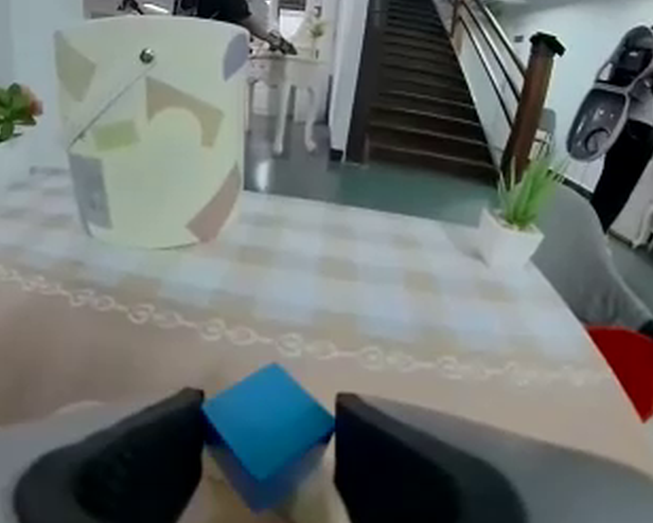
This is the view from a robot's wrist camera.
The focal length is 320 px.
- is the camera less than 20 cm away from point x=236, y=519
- Yes
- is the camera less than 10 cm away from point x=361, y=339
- No
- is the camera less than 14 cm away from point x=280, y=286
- No
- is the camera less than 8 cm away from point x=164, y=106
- No
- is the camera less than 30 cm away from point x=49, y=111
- No
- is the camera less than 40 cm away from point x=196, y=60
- Yes
